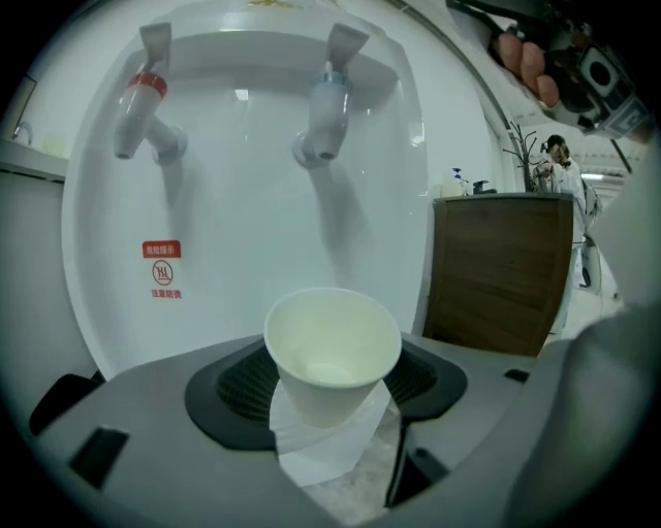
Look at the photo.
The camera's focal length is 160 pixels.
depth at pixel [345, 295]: 7.1 cm
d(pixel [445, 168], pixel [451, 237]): 32.8 cm
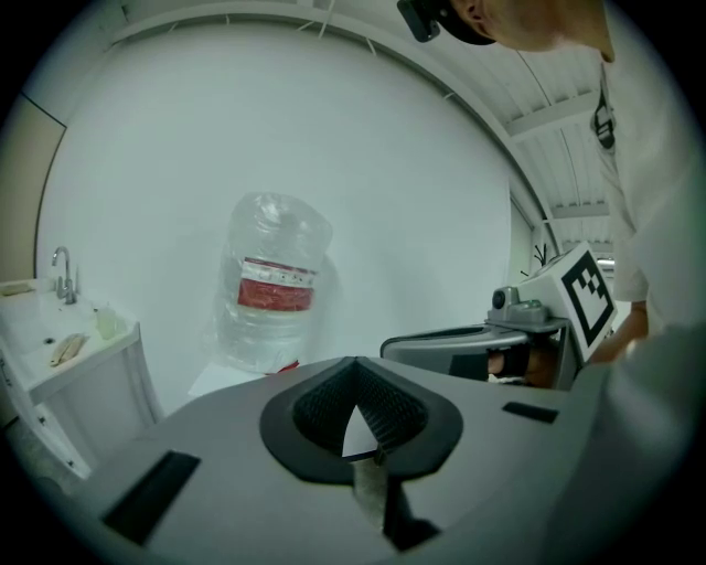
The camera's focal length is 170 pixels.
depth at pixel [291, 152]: 50.8 cm
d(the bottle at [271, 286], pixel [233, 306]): 9.2 cm
